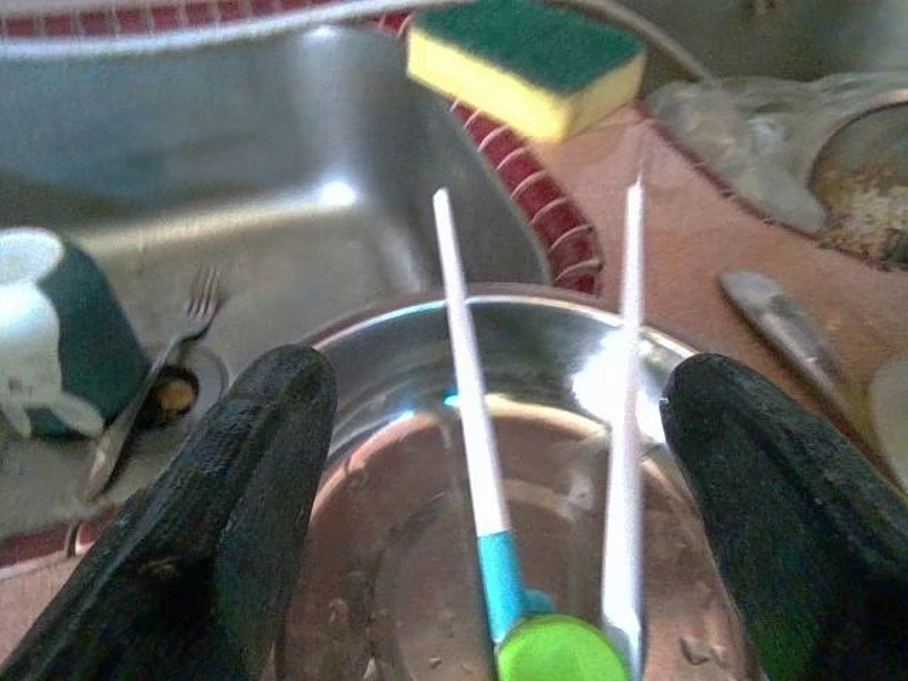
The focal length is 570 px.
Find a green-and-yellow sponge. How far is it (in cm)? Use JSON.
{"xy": [546, 70], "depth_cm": 24.5}
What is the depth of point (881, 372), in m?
0.166
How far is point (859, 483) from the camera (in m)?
0.065
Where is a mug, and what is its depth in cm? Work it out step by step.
Pixel: (74, 361)
Edges: (74, 246), (74, 432)
Size in the image = 432 − 246 = 186 px
Real size ≈ 10.5 cm
Distance from the camera = focal length × real size ÷ size in the image = 570 × 10.5 ÷ 186 = 32.2 cm
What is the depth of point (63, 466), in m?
0.325
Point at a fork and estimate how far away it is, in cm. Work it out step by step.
Pixel: (203, 304)
Edges: (83, 500), (218, 273)
Size in the image = √((218 − 83)² + (500 − 273)²) = 264 px
Real size ≈ 17.2 cm
Distance from the camera = focal length × real size ÷ size in the image = 570 × 17.2 ÷ 264 = 37.1 cm
